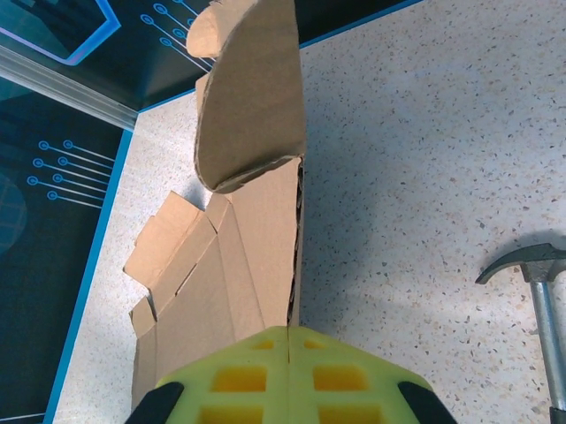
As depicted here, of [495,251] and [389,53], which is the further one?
[389,53]

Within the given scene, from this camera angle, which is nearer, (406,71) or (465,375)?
(465,375)

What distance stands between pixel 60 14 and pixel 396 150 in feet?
1.679

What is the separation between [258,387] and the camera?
7.0 centimetres

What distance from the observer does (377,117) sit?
1.073 ft

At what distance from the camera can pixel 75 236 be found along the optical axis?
28.52 inches

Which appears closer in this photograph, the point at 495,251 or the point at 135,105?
the point at 495,251

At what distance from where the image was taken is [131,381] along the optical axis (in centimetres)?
49.1

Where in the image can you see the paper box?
[240, 256]

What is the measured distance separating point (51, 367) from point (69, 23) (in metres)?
0.643

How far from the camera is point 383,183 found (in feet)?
1.000

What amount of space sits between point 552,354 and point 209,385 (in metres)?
0.224

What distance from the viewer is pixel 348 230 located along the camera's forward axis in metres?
0.317

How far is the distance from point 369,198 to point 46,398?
30.52 inches

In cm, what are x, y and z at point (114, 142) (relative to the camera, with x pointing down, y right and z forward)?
(-16.5, -38.4, 77.9)

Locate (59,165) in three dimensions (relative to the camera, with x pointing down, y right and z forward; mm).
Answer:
(-102, -459, 701)

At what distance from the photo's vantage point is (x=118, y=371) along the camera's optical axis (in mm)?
520

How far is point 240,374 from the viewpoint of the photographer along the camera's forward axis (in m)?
0.071
